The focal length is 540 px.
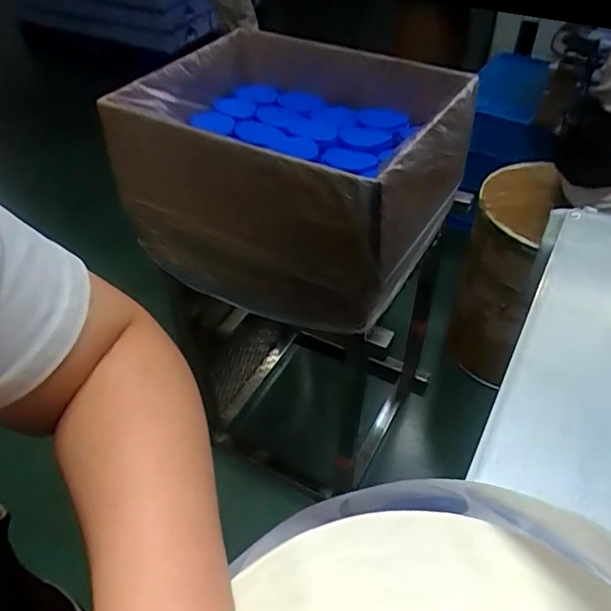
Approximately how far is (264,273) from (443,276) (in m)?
0.781

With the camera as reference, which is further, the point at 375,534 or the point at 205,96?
the point at 205,96

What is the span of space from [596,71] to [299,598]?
1.300 metres

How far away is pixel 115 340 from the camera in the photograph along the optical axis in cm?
30.2

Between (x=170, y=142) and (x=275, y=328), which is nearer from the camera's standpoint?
(x=170, y=142)

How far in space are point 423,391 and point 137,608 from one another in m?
1.418

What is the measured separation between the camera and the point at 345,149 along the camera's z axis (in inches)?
34.15

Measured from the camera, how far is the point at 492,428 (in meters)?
0.407

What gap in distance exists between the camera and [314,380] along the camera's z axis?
70.85 inches

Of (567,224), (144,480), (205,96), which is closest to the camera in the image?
(144,480)

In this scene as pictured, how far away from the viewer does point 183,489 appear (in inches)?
9.80

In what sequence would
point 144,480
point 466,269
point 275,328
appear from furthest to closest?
point 275,328 > point 466,269 > point 144,480

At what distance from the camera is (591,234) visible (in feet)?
1.766

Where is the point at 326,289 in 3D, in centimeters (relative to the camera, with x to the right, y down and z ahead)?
(3.0, -2.3, 77.4)

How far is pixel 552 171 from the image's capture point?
1.247m

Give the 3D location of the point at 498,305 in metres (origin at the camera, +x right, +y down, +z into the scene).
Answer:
(0.500, 0.001, 1.387)

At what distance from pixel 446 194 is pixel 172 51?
1762 mm

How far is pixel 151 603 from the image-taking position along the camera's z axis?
206mm

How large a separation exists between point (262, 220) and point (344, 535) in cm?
53.2

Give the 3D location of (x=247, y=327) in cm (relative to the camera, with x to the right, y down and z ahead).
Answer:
(-15.3, 5.9, 142.6)

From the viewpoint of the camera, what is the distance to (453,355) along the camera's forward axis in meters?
1.571

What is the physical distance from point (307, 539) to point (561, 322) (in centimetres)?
31.5

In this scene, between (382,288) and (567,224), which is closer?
(567,224)
